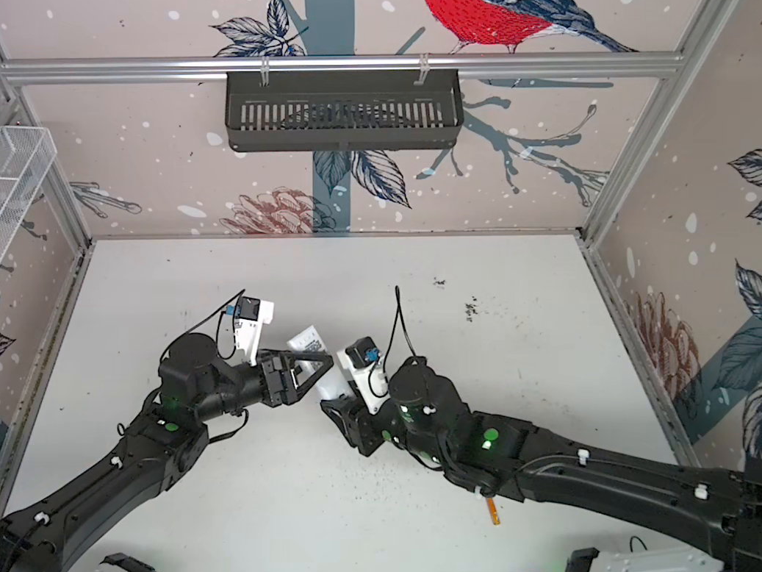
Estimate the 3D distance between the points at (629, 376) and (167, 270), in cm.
97.2
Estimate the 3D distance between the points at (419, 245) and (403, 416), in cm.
72.5
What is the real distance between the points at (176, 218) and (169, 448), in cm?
75.7
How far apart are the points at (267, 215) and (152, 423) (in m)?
0.708
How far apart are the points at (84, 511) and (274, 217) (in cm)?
86.8
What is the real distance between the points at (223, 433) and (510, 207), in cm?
88.4
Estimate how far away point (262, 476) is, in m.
0.895
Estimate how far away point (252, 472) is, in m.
0.890
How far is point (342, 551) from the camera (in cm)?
81.6
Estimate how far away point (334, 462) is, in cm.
90.4
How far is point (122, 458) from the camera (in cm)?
56.5
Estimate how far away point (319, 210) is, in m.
1.259
